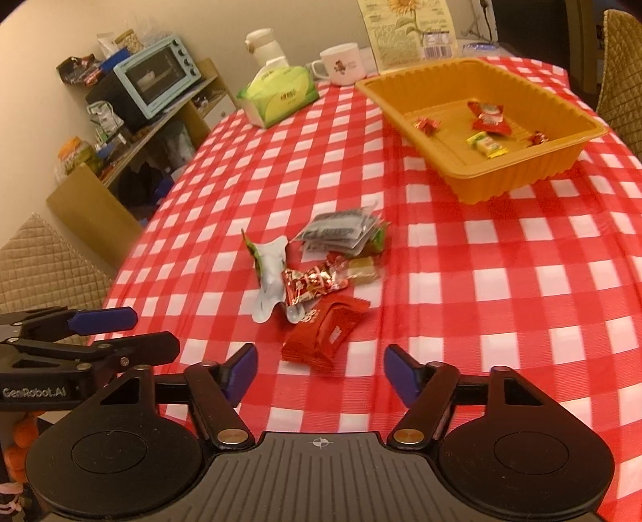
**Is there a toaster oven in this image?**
yes

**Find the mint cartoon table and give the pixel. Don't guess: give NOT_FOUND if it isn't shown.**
NOT_FOUND

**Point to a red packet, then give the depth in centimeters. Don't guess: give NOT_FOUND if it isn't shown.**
(327, 331), 21.2 centimeters

